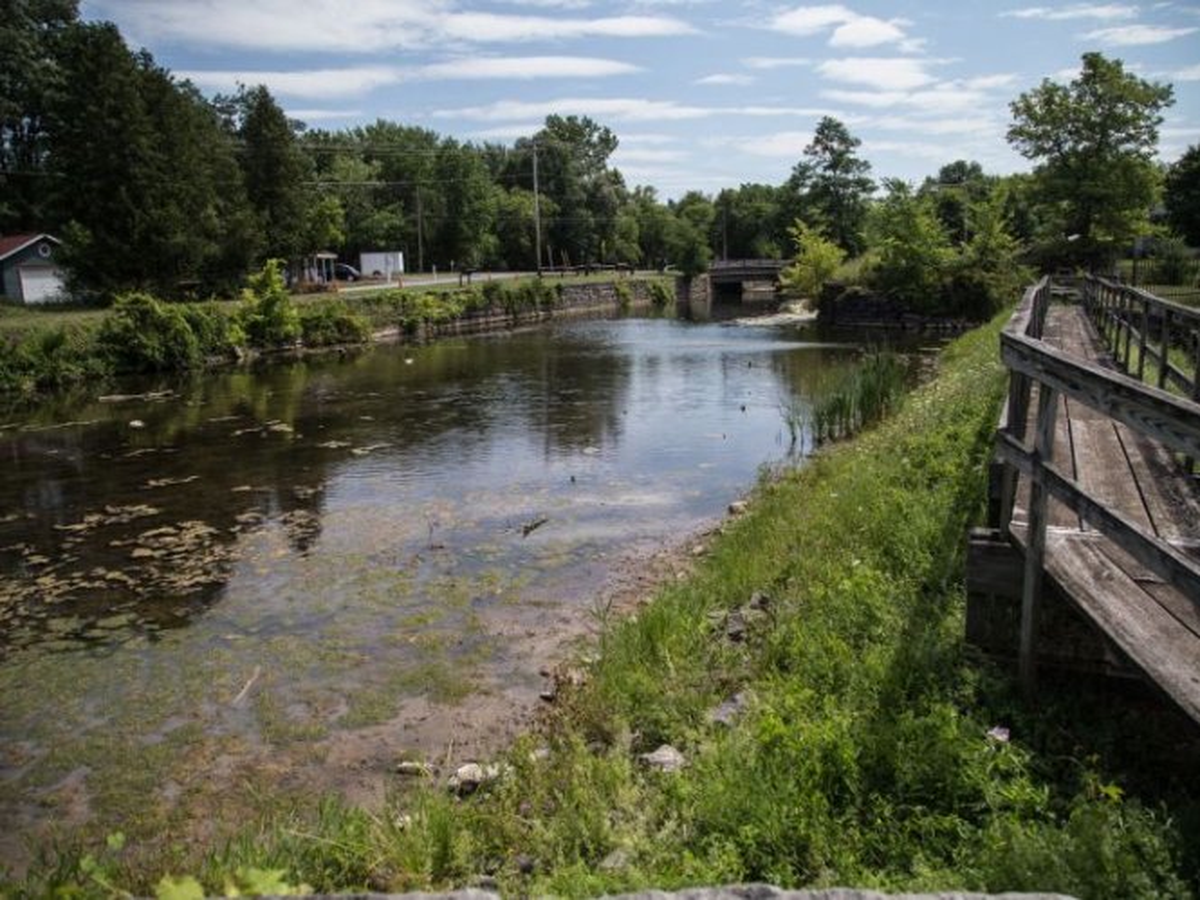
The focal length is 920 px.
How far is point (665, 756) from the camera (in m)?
5.602
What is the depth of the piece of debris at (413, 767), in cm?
678.5
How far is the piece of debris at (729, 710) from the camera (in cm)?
590.4
